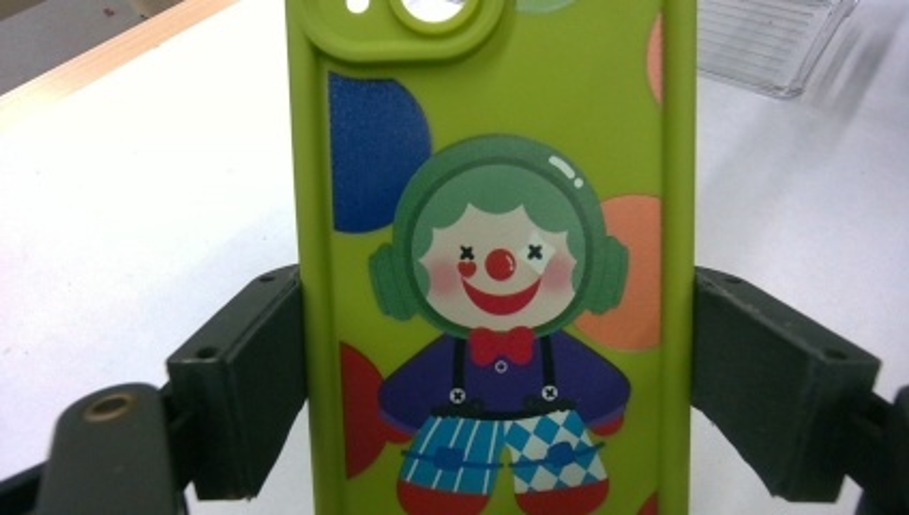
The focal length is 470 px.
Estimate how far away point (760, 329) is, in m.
0.067
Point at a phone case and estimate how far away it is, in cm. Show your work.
Position in the image: (494, 112)
Edges: (301, 257), (691, 257)
Apparent size = 691 - 301 = 390 px
True size: about 6.6 cm
Distance from the camera = focal length * true size / apparent size = 470 * 6.6 / 390 = 8.0 cm
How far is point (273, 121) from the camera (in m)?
0.263
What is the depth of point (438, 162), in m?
0.077
